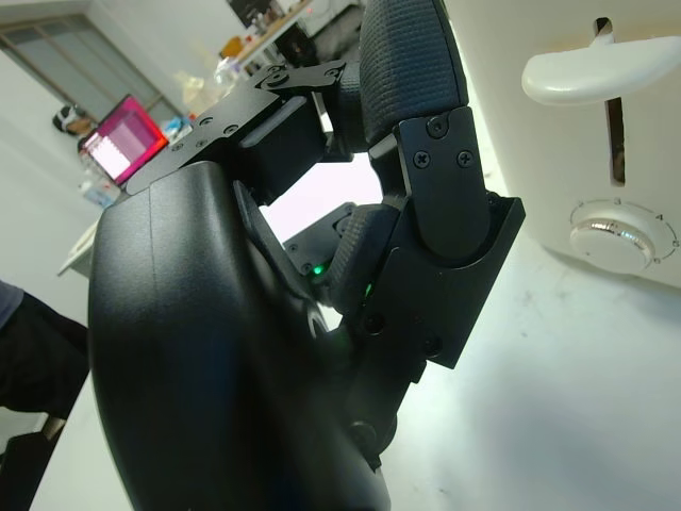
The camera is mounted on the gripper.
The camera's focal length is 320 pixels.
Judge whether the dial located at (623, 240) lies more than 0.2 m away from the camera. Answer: No
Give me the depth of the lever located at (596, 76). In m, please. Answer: 0.082 m
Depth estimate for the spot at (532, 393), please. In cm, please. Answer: 16.4 cm
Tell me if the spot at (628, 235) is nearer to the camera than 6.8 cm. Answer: No
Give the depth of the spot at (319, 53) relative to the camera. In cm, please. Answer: 305.1 cm
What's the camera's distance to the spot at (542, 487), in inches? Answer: 5.5 in
